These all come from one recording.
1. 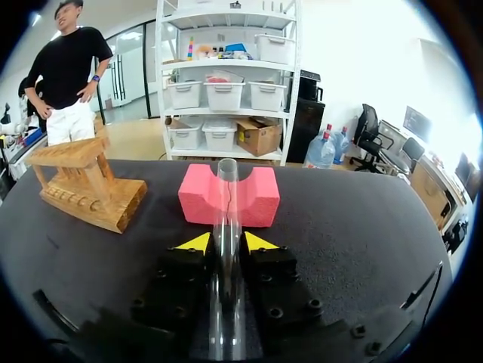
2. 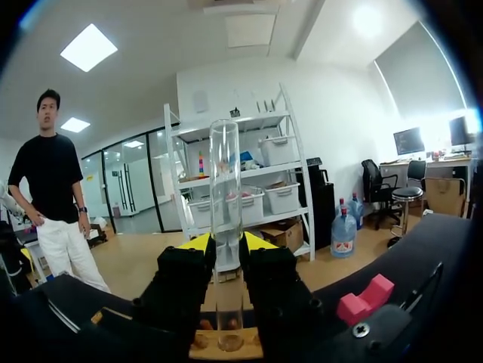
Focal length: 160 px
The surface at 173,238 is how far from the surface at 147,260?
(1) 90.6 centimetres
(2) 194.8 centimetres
(1)
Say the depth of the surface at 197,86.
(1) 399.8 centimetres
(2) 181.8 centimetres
(2)
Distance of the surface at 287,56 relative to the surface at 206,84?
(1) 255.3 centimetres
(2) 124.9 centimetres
(2)
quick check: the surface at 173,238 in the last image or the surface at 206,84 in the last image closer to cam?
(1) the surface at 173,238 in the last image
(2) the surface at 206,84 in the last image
(2)
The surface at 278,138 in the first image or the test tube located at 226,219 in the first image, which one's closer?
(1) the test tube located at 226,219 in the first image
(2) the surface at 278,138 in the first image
(1)
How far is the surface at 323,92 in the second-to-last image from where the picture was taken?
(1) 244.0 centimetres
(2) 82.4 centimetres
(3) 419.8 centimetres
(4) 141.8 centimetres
(4)
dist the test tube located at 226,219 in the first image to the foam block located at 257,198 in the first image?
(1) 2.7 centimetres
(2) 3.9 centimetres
(1)
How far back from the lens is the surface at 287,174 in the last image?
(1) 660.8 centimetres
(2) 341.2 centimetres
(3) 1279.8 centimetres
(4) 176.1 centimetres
(4)
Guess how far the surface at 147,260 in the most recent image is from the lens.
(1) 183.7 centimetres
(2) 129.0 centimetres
(1)
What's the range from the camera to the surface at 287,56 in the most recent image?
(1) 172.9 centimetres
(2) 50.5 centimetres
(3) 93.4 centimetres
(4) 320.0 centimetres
(1)
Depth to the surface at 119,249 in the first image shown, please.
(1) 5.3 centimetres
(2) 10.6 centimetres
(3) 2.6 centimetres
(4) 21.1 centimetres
(2)
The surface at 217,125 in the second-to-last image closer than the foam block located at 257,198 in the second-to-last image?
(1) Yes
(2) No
(2)
